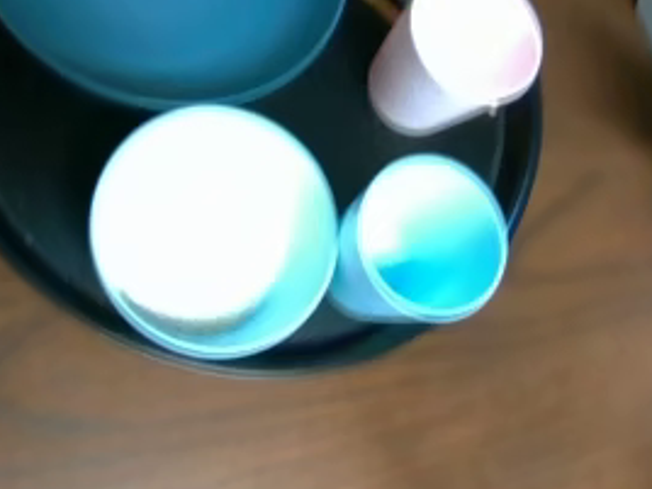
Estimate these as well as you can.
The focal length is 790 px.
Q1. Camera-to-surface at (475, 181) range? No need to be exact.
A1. The depth of the surface at (475, 181) is 38 cm.

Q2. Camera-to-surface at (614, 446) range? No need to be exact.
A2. The depth of the surface at (614, 446) is 49 cm.

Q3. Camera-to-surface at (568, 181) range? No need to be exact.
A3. The depth of the surface at (568, 181) is 51 cm.

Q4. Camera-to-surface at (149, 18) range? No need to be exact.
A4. The depth of the surface at (149, 18) is 43 cm.

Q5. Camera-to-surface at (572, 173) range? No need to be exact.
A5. The depth of the surface at (572, 173) is 52 cm.

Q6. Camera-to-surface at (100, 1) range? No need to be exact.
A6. The depth of the surface at (100, 1) is 42 cm.

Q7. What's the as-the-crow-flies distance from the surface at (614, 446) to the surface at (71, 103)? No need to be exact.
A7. The estimated distance from the surface at (71, 103) to the surface at (614, 446) is 37 cm.

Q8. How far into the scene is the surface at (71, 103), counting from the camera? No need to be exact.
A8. From the lens, the surface at (71, 103) is about 40 cm away.

